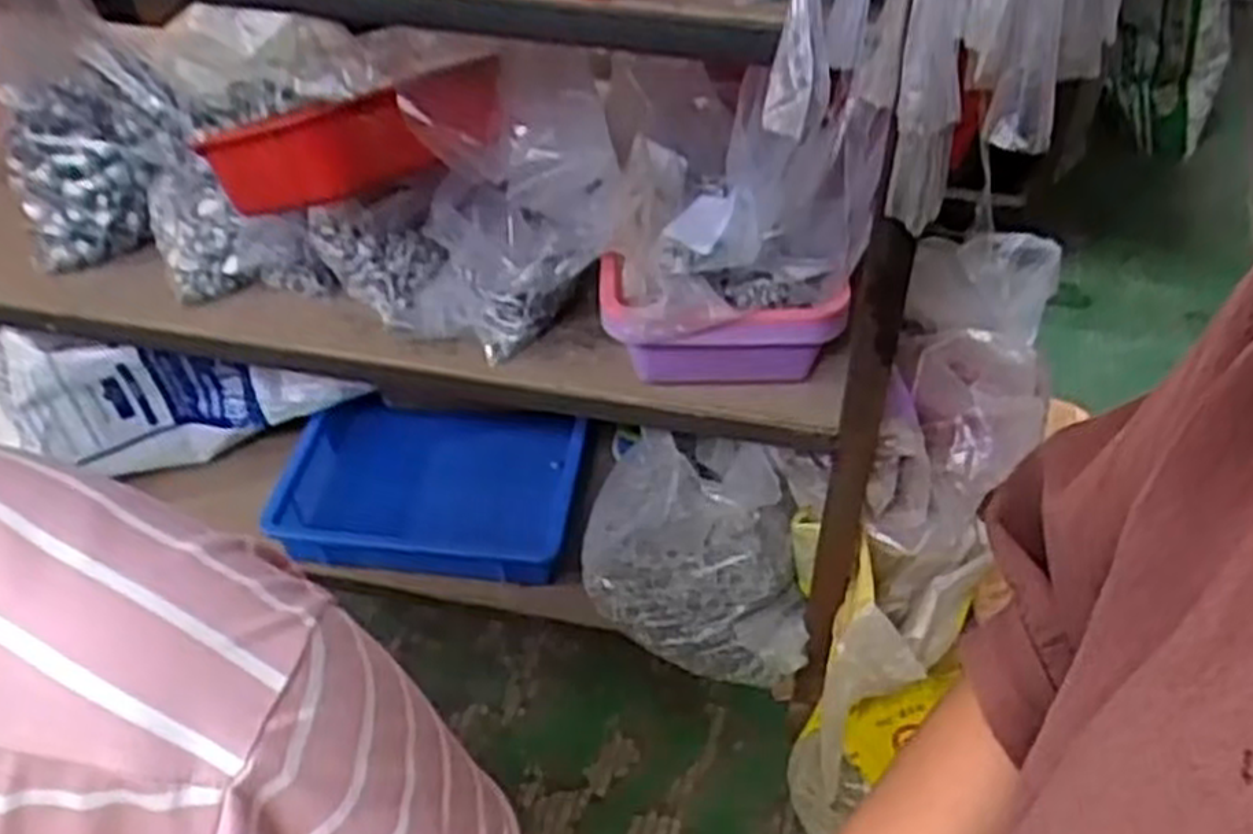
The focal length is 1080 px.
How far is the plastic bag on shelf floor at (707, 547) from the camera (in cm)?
121.2
